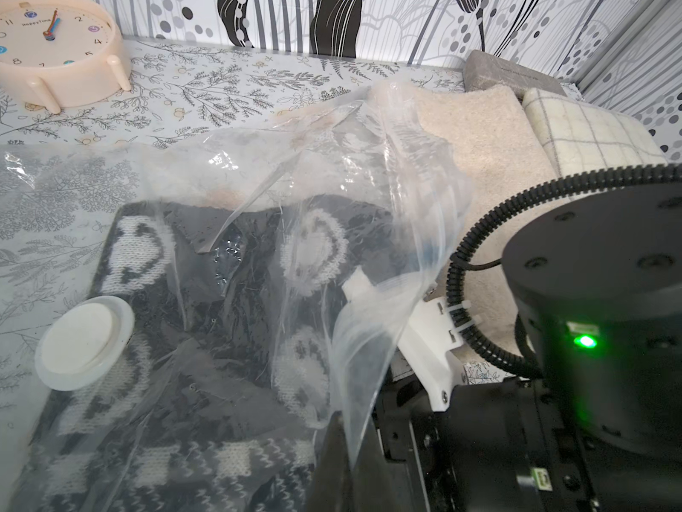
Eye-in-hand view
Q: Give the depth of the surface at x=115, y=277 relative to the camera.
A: 0.231 meters.
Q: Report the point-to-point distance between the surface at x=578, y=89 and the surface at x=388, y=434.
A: 0.749 meters.
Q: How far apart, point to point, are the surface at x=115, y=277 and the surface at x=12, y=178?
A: 0.142 meters.
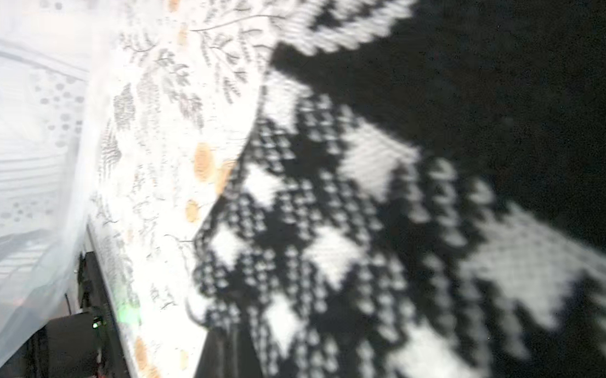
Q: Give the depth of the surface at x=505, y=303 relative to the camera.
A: 0.100 meters.
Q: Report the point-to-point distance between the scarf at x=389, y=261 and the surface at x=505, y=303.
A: 0.028 meters.
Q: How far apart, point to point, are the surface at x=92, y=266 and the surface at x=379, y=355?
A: 0.424 meters.
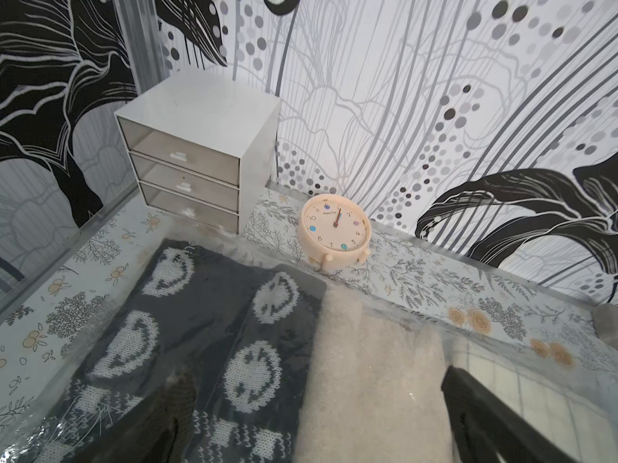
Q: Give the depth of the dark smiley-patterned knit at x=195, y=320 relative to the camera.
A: 0.336 meters.
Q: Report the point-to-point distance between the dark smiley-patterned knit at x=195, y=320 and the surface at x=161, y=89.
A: 0.295 meters.
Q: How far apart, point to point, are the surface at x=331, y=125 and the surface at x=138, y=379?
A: 0.417 meters.
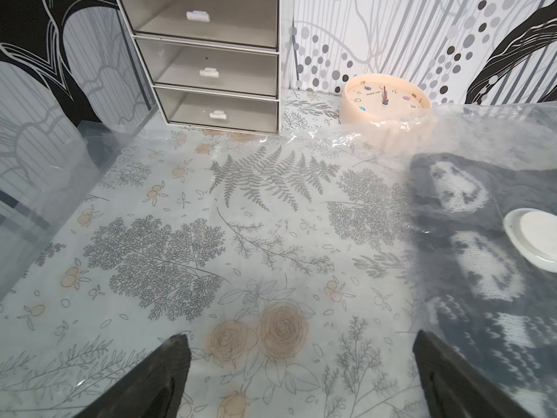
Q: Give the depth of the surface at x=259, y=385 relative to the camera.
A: 0.166 meters.
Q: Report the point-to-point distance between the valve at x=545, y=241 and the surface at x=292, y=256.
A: 0.253 meters.
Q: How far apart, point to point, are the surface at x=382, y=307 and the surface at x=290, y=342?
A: 0.083 meters.
